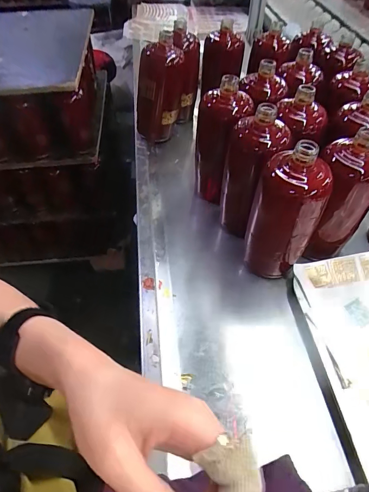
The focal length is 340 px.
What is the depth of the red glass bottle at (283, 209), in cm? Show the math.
Edges: (313, 141), (256, 275)
True size ≈ 18.6 cm
Size in pixels = √((313 - 256)² + (275 - 141)²) = 146 px
Depth = focal length · true size / size in pixels = 340 · 18.6 / 146 = 43.3 cm
